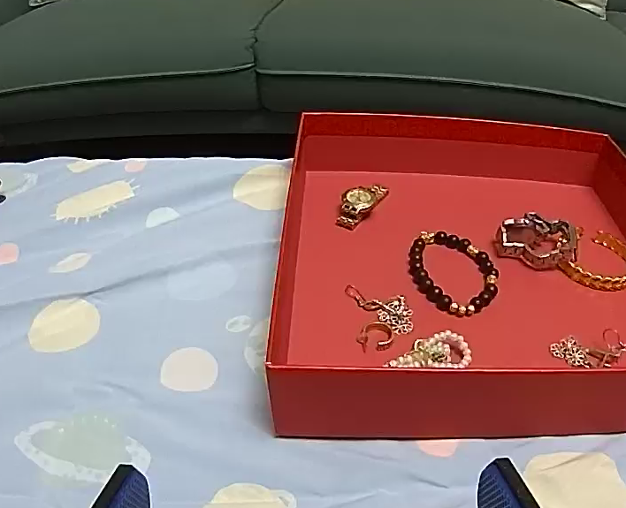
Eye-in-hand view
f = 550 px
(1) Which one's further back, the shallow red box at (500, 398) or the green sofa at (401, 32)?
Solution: The green sofa.
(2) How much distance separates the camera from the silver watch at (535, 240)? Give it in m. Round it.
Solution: Approx. 0.32 meters.
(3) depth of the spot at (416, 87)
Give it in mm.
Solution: Approx. 848 millimeters.
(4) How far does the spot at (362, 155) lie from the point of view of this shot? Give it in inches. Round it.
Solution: Approx. 16 inches.
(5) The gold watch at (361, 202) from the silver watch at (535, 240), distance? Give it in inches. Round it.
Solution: Approx. 4 inches.
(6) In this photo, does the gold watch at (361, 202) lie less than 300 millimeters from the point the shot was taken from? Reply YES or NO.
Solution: NO.
